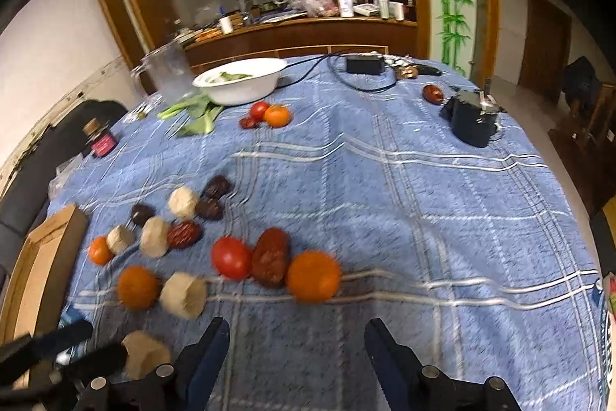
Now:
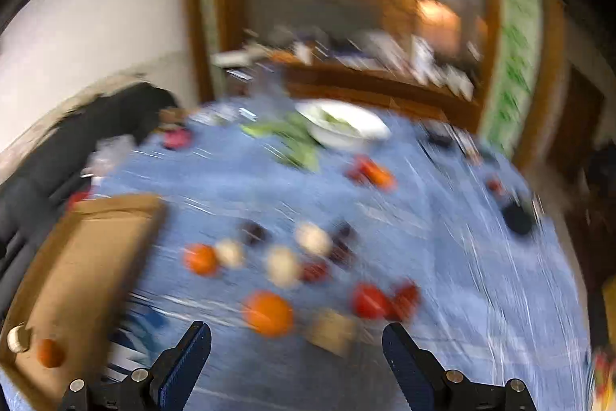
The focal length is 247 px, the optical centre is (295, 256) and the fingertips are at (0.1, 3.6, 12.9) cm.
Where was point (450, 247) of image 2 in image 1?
[358, 166]
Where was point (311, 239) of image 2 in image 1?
[181, 202]
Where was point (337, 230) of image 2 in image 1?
[206, 184]
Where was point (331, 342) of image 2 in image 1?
[173, 307]
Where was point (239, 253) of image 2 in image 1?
[127, 236]
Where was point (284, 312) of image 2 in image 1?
[150, 284]
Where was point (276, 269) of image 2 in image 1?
[147, 243]
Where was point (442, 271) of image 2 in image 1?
[343, 196]
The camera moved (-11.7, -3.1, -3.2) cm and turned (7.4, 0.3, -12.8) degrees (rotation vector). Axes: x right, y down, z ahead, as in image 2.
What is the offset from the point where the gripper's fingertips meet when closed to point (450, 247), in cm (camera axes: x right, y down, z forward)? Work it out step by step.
Same point in image 1: (358, 166)
Lens distortion: too large to triangulate
Depth ~ 25.0 cm
Right of the camera ~ 18.4 cm
Down from the camera ~ -1.1 cm
Offset = (right, down, depth) - fingertips = (18.4, -1.1, 25.0) - (0.1, 3.6, 12.9) = (18.3, -4.7, 12.1) cm
Would closing now pinch that exact spot? no
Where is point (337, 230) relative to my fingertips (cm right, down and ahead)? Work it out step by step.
Same point in image 1: (206, 184)
Lens distortion: small
Corrected for the turn = (206, 184) rotated by (-7.4, -0.3, 12.8) degrees = (222, 200)
Disparity in x = 222 - 337 = -115 px
Pixels from centre = 222 - 295 = -73 px
Depth = (focal length * move right - pixels from centre * move ahead) / disparity = (247 * (-11.7) - (-73) * (-3.2)) / (-115) = (-2889.9 - 233.6) / (-115) = -3123.5 / (-115) = 27.2 cm
Right of the camera = (x - centre x) * depth / focal length = (337 - 295) * 27.2 / 247 = 4.6 cm
Down from the camera = (y - centre y) * depth / focal length = (230 - 256) * 27.2 / 247 = -2.9 cm
Offset = (right, down, depth) - fingertips = (4.6, -2.9, 27.2) - (0.1, 3.6, 12.9) = (4.5, -6.5, 14.3) cm
Would closing now pinch that exact spot? no
